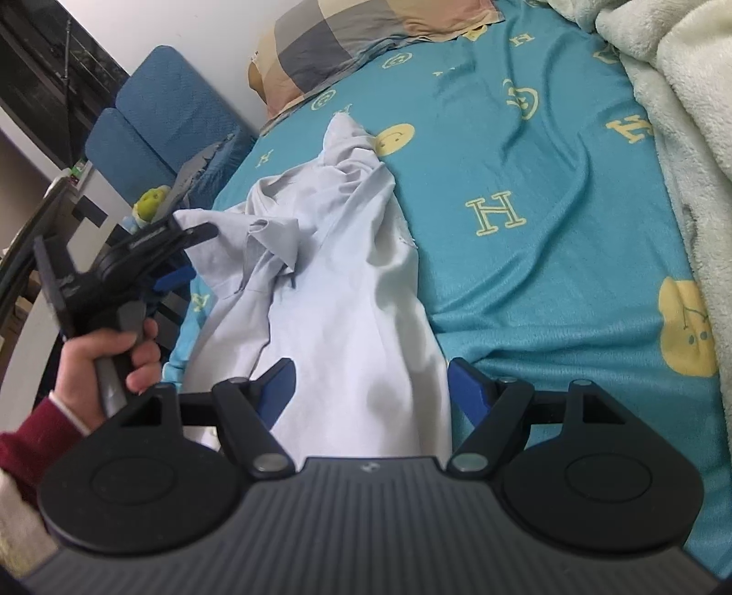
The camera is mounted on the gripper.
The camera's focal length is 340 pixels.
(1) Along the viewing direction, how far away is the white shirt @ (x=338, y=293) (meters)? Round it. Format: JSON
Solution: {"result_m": 0.26}
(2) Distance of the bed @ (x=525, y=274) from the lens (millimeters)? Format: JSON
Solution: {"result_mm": 207}
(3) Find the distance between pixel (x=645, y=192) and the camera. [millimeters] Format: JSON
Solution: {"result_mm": 191}
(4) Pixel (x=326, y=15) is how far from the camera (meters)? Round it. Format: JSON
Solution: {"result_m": 0.70}
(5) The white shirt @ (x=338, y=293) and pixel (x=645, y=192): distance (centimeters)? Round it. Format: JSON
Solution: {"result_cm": 26}
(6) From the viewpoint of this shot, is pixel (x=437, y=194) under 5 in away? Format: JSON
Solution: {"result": false}
